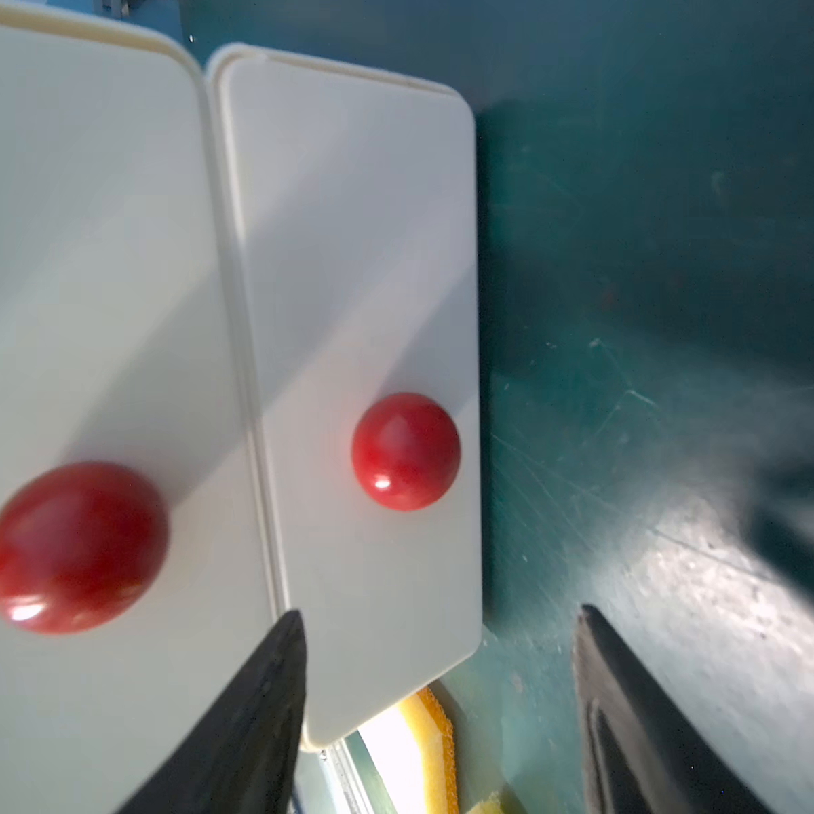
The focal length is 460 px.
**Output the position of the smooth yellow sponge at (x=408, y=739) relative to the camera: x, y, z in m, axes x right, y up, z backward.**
[-0.010, -0.160, -0.220]

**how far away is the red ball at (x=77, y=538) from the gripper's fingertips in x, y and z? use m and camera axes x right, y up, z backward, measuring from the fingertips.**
[-0.067, 0.023, 0.009]

